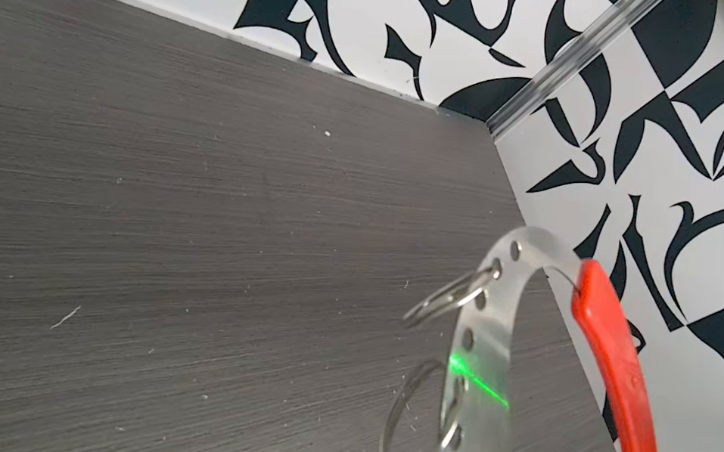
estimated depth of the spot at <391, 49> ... 0.784 m
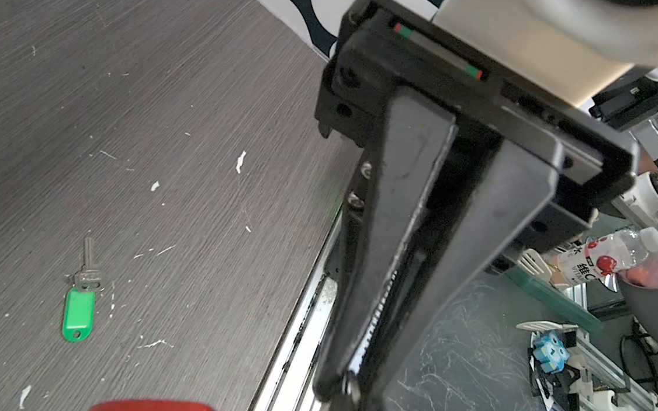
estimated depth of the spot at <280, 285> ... 0.490 m
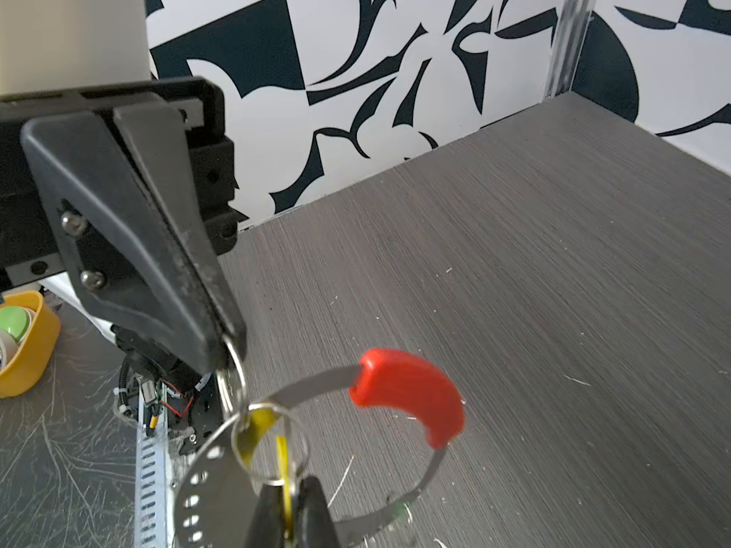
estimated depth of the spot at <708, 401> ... 0.432 m
